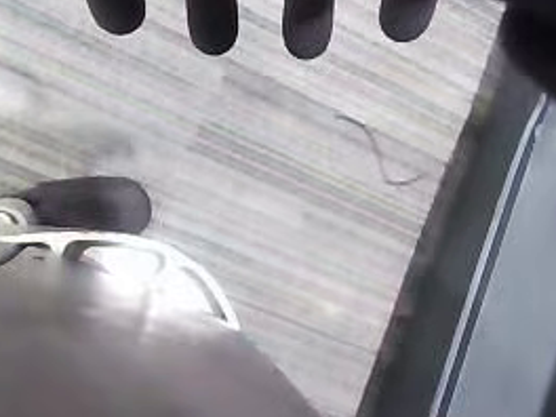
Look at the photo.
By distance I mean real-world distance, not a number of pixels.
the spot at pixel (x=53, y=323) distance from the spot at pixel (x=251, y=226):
485 millimetres.
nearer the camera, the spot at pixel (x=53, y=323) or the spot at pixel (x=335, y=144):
The spot at pixel (x=53, y=323).
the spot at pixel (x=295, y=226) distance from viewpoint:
624 millimetres.
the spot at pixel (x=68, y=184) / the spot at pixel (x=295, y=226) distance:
215 millimetres.
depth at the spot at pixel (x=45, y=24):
553 millimetres.
